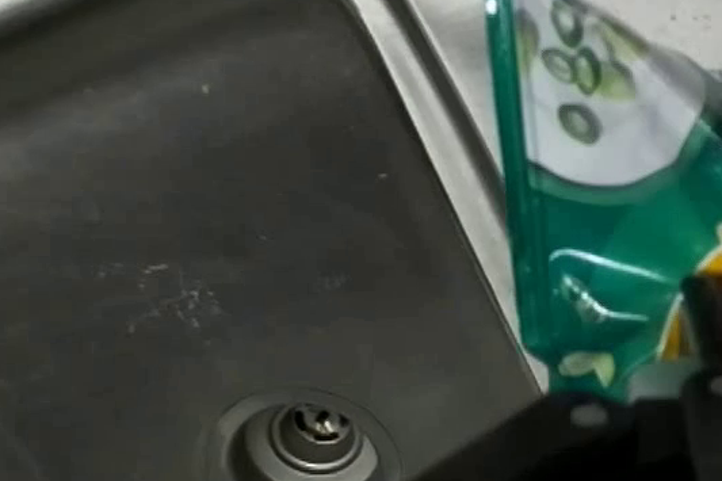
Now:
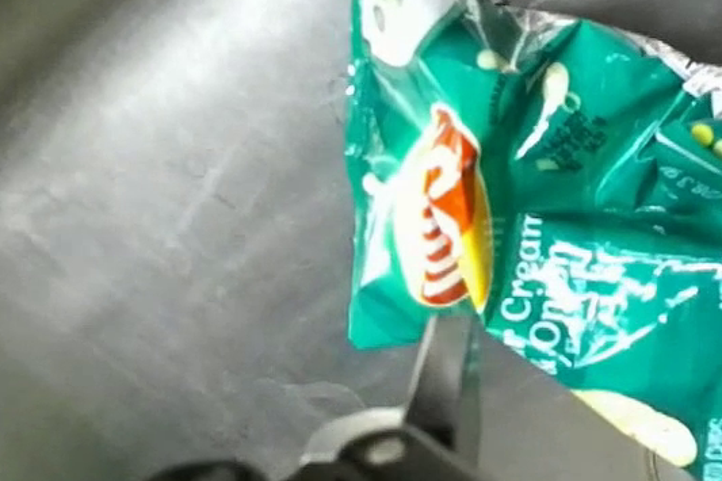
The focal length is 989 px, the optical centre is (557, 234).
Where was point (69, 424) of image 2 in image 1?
out of view
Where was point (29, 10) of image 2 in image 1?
out of view
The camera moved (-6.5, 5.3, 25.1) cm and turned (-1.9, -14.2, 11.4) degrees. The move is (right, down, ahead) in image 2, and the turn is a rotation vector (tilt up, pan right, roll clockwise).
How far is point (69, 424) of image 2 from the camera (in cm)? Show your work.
In image 1: out of view, so can't triangulate
Depth: about 32.1 cm
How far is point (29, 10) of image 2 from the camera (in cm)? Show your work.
In image 1: out of view, so can't triangulate
Depth: about 27.9 cm
